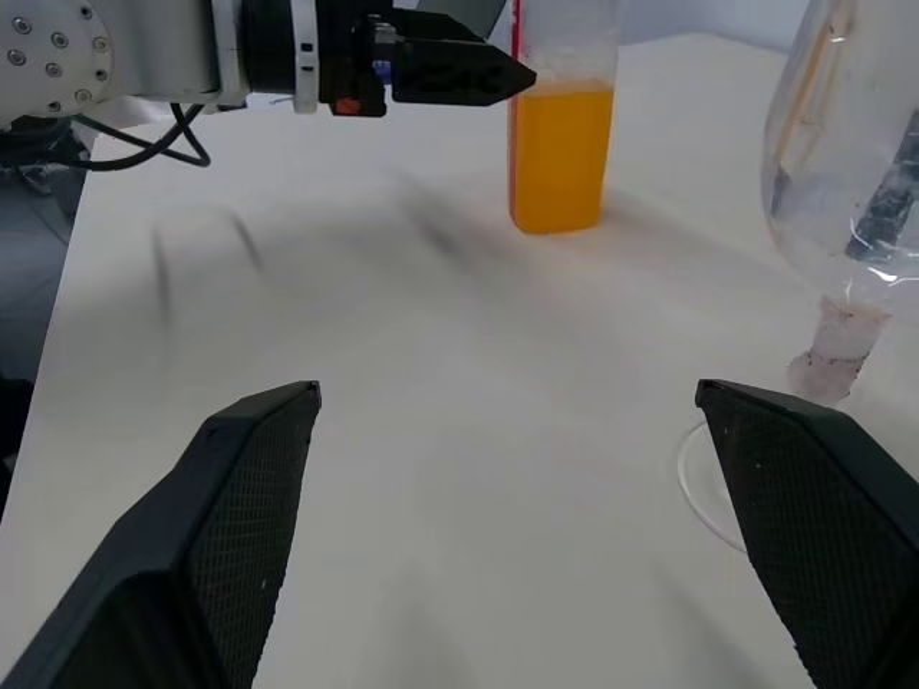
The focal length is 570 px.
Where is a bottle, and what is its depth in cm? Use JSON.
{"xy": [566, 42], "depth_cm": 29.2}
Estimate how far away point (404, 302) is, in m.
0.318
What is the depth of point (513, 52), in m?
0.293
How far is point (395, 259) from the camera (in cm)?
35.3
